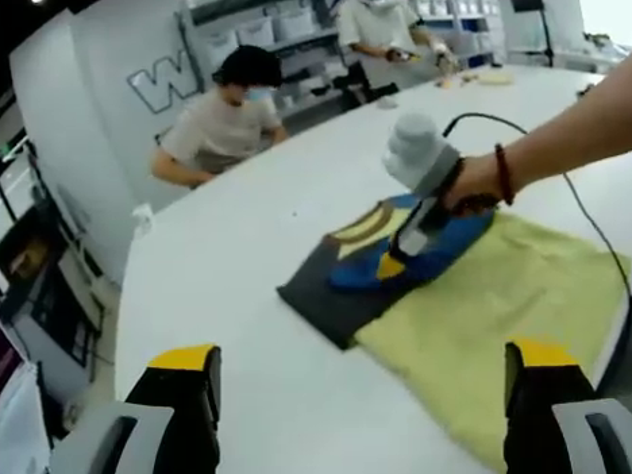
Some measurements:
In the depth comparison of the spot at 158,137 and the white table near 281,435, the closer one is the white table near 281,435.
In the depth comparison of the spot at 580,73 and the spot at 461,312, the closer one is the spot at 461,312.
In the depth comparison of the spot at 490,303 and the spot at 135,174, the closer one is the spot at 490,303.
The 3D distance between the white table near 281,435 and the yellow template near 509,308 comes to 11 inches.
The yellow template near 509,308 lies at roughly 11 inches from the camera.
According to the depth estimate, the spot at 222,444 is 10 inches from the camera.
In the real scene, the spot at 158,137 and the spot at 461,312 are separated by 108 inches, point to point.
